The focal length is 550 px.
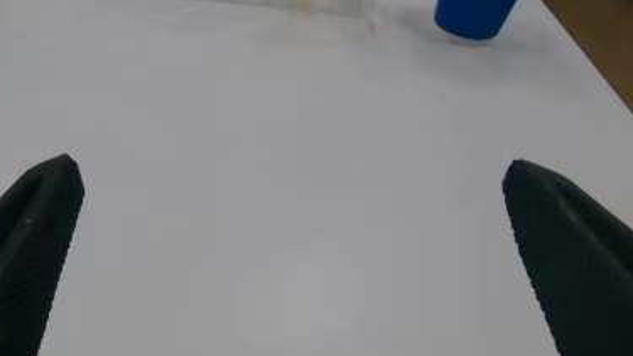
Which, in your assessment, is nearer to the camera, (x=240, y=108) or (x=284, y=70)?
(x=240, y=108)

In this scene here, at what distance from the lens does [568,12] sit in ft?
8.330

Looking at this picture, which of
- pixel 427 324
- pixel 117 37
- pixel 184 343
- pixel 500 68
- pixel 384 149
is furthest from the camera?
pixel 500 68

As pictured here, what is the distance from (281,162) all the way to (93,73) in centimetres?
16.1

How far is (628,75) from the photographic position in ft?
7.108

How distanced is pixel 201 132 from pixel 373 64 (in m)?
0.170

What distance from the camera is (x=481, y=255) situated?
31.8 cm

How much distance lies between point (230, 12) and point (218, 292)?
0.307 m

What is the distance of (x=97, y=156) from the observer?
32.4 centimetres

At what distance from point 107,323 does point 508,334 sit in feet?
0.640

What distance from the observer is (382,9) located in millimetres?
544

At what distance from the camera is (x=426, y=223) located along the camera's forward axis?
1.082 ft

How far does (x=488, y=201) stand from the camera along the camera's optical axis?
0.356 metres

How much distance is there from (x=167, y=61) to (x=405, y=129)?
0.186 metres

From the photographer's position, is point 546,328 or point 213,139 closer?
point 546,328

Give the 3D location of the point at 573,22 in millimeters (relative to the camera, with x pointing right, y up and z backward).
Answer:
(1070, 652, -2466)

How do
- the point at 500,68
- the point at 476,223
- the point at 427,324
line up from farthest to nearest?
1. the point at 500,68
2. the point at 476,223
3. the point at 427,324

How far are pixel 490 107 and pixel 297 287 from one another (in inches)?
9.50

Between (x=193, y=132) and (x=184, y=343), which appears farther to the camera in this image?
(x=193, y=132)

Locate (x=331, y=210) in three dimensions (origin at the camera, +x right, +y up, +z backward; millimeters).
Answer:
(8, -19, -324)

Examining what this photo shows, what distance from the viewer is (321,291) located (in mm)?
279

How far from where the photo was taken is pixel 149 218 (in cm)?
29.4

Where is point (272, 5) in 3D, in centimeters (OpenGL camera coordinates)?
(-4.2, 15.9, -51.3)
